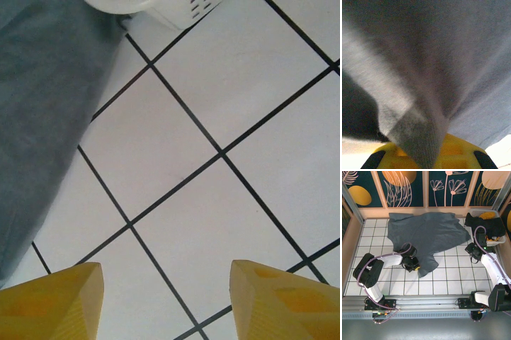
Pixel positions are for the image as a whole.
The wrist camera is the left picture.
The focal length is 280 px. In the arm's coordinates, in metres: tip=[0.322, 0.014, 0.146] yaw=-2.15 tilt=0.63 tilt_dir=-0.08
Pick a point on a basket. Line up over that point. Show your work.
Basket: at (173, 11)
Going straight down, the gripper lands at: (222, 228)
Gap right in the picture ≈ -0.020 m
Gap up in the picture ≈ 0.153 m
Picture right, in the arm's axes = (cos(yaw), sin(yaw)) = (cos(-2.15), sin(-2.15)) = (-0.547, -0.837)
Picture up, in the arm's axes = (-sin(yaw), cos(yaw)) = (0.837, -0.547)
Move = gap right × picture right + gap up × picture up = -0.020 × (-0.547, -0.837) + 0.153 × (0.837, -0.547) = (0.139, -0.067) m
Goal = tip + move = (0.322, 0.014) + (0.139, -0.067) = (0.461, -0.053) m
Distance to move = √(0.139² + (-0.067)²) = 0.154 m
Lined up already (within 0.02 m)? 0.154 ≥ 0.02, so no
